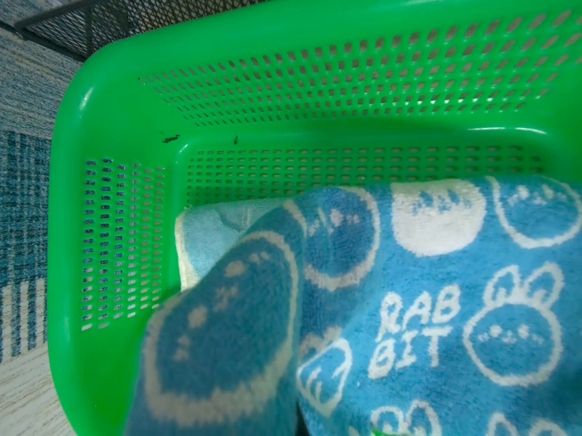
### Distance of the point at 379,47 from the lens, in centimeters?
12

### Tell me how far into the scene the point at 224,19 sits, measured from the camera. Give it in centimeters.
12

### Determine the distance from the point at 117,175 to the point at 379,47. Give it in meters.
0.21

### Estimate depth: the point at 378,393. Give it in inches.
6

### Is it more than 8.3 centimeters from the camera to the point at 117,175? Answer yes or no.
yes

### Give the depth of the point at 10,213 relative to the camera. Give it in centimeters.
21

